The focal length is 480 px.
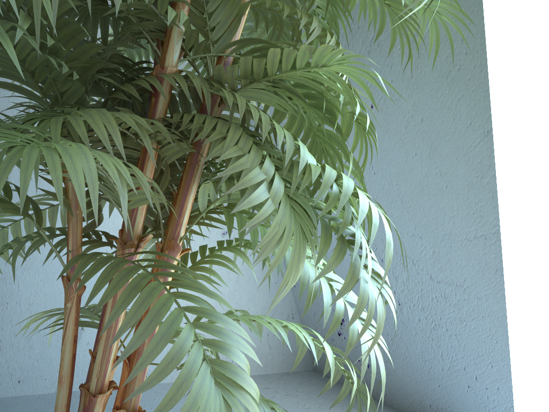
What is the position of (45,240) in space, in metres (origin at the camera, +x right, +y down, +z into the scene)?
(-0.34, 0.05, 0.70)

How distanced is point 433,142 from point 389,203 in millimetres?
325

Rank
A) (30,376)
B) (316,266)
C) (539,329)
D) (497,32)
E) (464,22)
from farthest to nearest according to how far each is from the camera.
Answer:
(539,329)
(30,376)
(497,32)
(464,22)
(316,266)

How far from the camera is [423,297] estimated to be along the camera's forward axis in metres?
1.88

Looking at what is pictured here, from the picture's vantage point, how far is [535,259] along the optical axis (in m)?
1.78

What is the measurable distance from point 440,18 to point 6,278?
4.90ft

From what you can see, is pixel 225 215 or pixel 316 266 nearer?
pixel 316 266

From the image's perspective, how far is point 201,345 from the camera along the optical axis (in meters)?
0.51

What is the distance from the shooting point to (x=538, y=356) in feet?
6.35

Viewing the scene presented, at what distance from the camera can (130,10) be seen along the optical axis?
2.07ft

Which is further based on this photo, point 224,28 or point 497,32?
point 497,32

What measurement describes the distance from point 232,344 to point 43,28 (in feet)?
1.33

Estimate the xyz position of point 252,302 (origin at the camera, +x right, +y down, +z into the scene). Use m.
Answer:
(-0.11, 0.47, 2.35)

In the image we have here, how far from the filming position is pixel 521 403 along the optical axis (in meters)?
1.86

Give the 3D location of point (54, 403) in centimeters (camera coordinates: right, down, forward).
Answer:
(-76, 68, 164)

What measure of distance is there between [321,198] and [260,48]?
137cm

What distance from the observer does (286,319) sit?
8.30 feet

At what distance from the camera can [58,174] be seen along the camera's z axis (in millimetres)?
380

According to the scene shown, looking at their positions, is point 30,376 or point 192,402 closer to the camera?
point 192,402

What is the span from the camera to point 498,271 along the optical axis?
1.59m

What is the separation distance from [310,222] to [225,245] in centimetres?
166

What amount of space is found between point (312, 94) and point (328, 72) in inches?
3.0

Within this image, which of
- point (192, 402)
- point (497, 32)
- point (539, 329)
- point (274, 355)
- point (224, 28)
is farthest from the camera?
point (274, 355)
